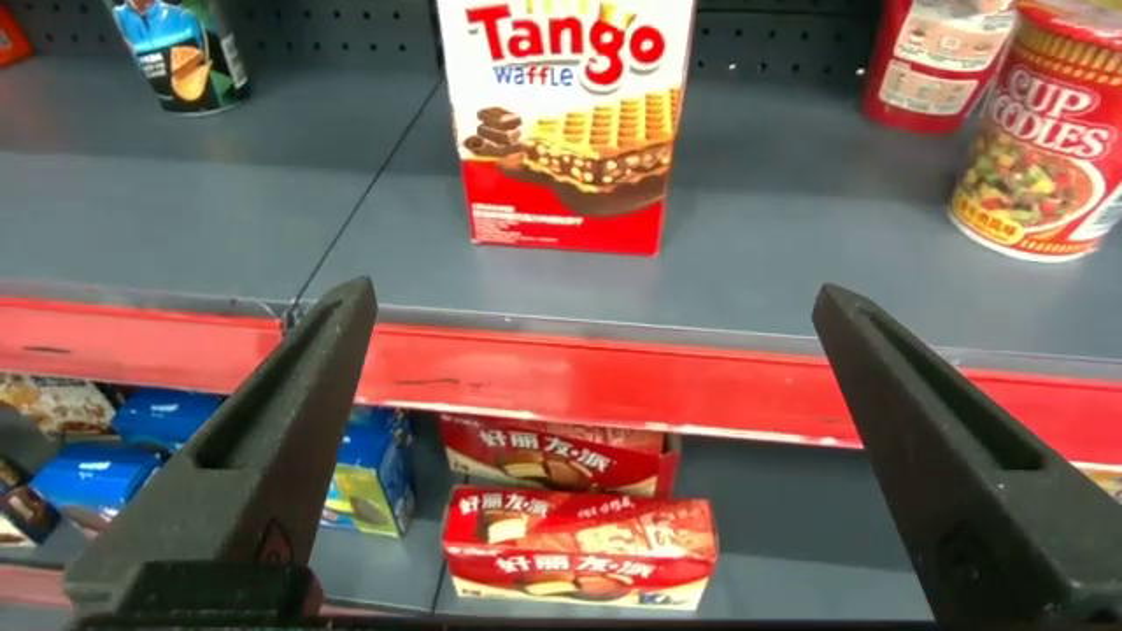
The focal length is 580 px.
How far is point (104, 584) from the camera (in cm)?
6.1
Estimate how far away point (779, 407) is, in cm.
25.9
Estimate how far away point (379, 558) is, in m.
0.59
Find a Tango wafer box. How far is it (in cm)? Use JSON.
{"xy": [570, 114], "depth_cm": 25.5}
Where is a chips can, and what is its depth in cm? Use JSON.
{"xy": [176, 42], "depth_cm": 38.8}
